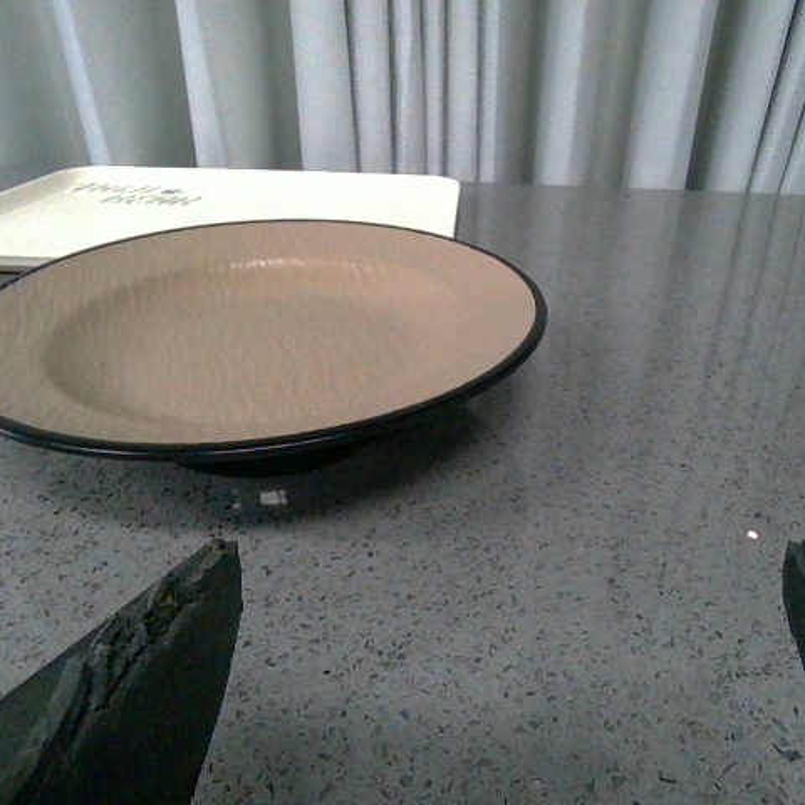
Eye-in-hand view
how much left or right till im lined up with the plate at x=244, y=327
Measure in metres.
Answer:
Left 0.101 metres
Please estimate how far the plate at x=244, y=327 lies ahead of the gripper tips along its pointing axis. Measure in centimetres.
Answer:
~20.9 centimetres
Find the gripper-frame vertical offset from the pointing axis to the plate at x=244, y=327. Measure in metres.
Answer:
Down 0.051 metres
